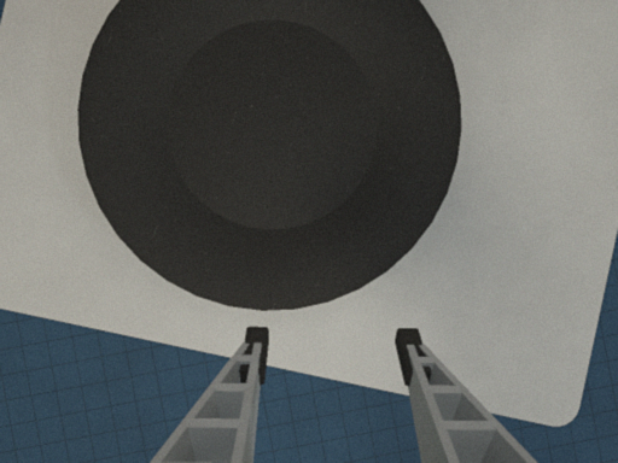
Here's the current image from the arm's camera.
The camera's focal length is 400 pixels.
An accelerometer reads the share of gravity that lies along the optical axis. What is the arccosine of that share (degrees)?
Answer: 1
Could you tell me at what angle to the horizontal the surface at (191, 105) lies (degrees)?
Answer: 0
